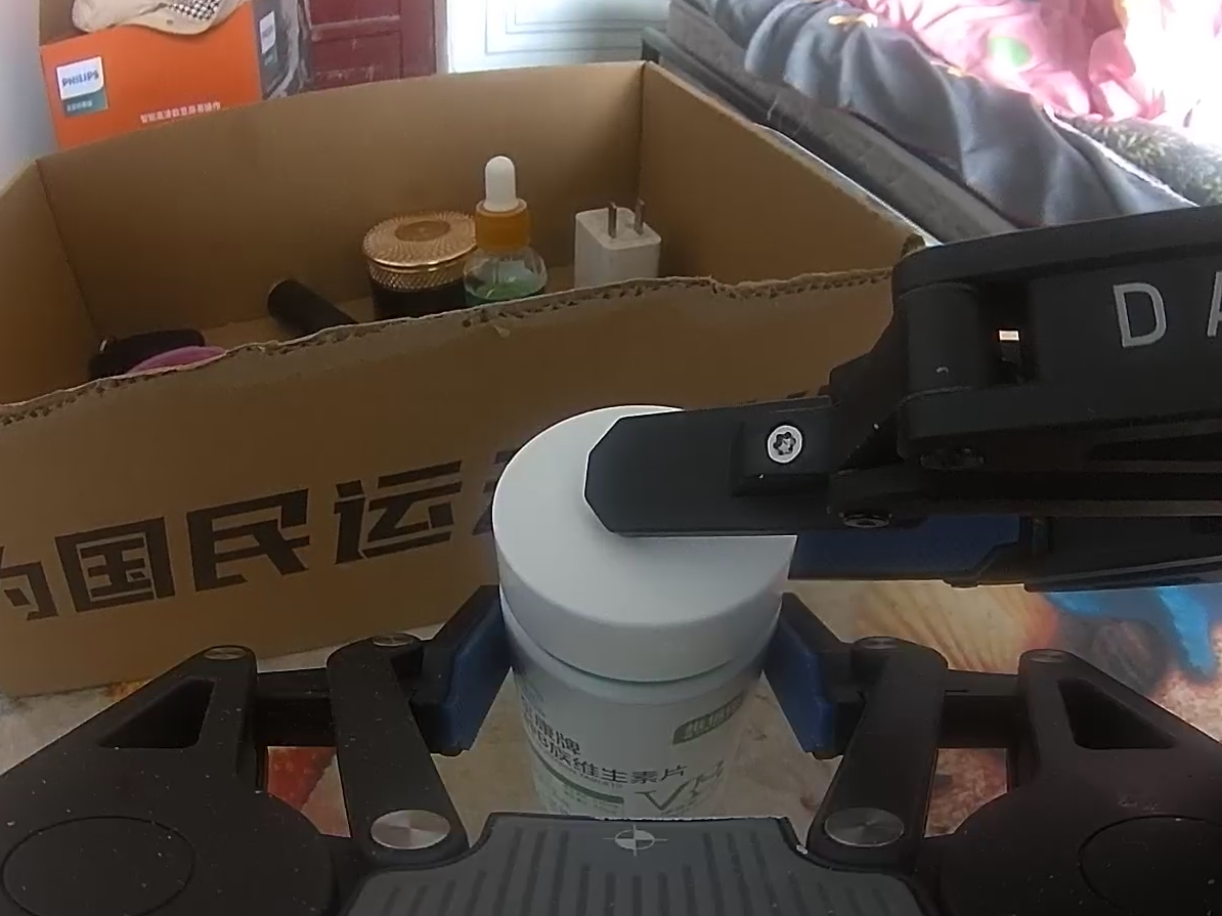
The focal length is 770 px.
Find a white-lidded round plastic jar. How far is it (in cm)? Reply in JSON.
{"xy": [638, 641], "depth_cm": 9.8}
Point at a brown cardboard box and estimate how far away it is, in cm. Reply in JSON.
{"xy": [274, 497], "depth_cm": 16.9}
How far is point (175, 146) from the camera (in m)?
0.282
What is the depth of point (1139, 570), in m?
0.116
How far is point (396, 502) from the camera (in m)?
0.185
